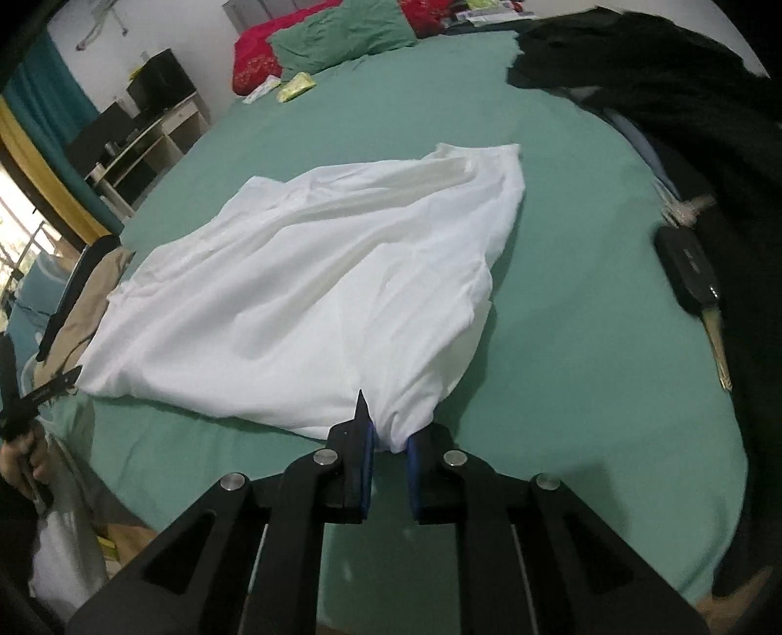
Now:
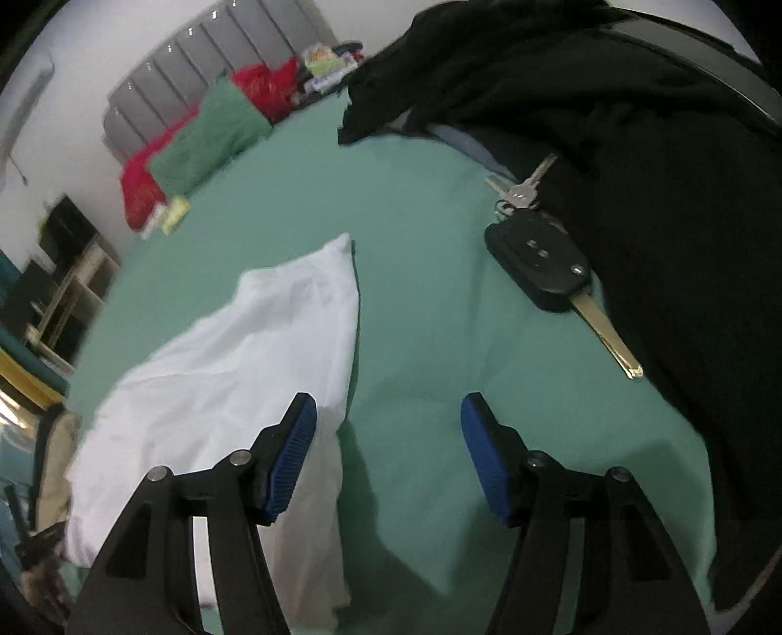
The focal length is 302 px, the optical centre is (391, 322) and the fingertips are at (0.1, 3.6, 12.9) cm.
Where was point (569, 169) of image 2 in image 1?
[718, 214]
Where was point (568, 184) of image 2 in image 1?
[715, 225]
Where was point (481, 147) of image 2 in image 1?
[654, 153]
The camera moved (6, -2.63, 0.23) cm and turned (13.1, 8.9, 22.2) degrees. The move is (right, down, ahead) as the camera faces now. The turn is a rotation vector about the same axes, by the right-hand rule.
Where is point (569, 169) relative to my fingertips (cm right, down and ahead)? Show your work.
Same point in image 1: (718, 214)
Lens distortion: too large to triangulate
Depth by eye ≈ 14.8 cm
Right of the camera ≈ 11.2 cm
Down from the camera ≈ -9.7 cm
From the fingertips = (right, down, depth) − fingertips = (11.2, -9.7, 14.8) − (0.1, 3.6, 12.9) = (11.1, -13.3, 1.9) cm
If I closed now, would that point be between the fingertips? no
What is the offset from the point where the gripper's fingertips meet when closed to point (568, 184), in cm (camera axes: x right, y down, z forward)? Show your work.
Same point in image 1: (715, 225)
Lens distortion: too large to triangulate
Depth by eye ≈ 14.6 cm
Right of the camera ≈ 10.7 cm
Down from the camera ≈ -8.3 cm
From the fingertips = (right, down, depth) − fingertips = (10.7, -8.3, 14.6) − (0.1, 3.6, 12.9) = (10.6, -11.9, 1.7) cm
If I closed now, would that point be between the fingertips? no
